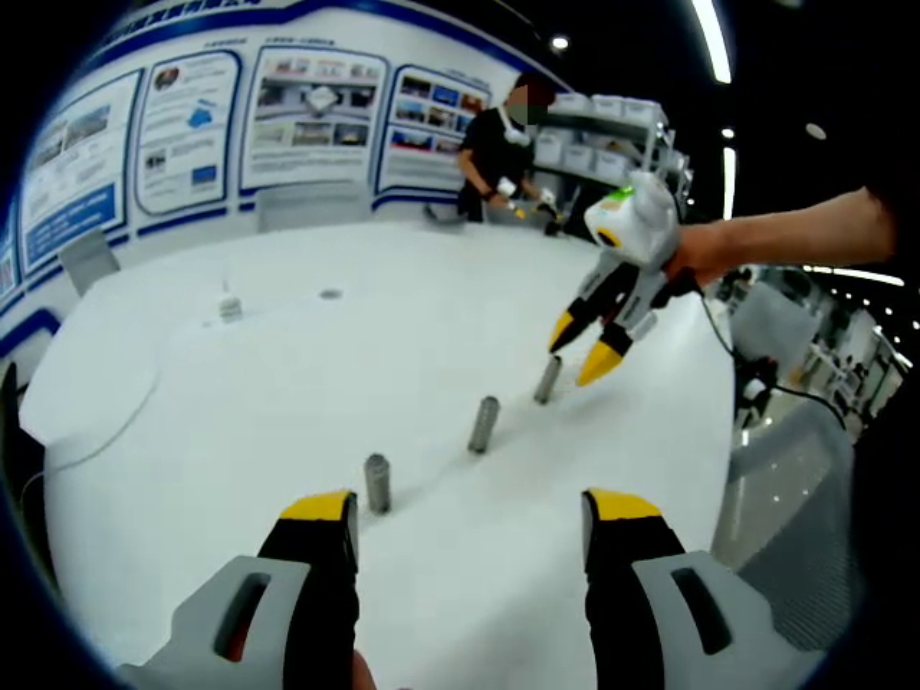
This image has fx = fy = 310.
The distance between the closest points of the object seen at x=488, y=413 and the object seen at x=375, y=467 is 85 millimetres.
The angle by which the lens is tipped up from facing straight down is 59°.
